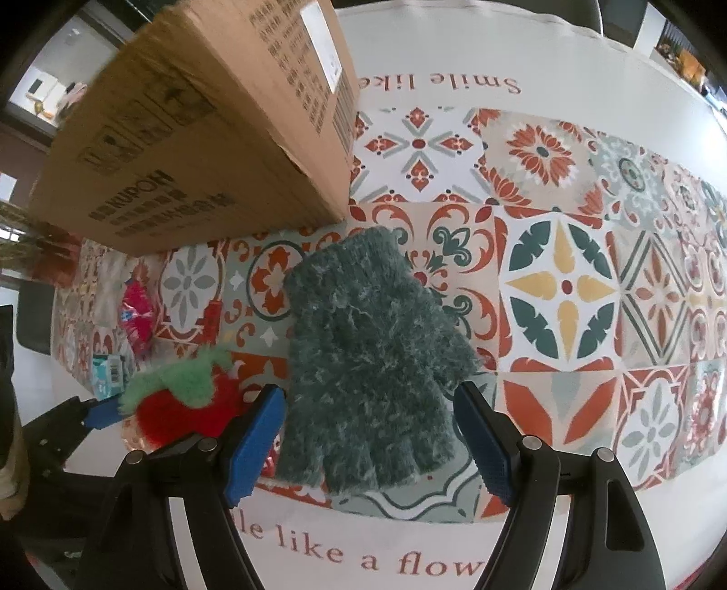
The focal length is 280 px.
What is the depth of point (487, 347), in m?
0.145
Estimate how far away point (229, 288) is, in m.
0.187
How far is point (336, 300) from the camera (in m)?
0.138
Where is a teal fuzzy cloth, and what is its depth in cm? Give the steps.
Location: (377, 353)
Edges: (289, 357), (477, 365)
Span in pixels = √((477 - 289)² + (365 - 357)²) = 188 px
True span ≈ 9.6 cm
Depth = focal length × true span / span in pixels = 280 × 9.6 / 188 = 14.3 cm
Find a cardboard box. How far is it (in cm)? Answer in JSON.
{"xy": [216, 128], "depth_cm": 7.2}
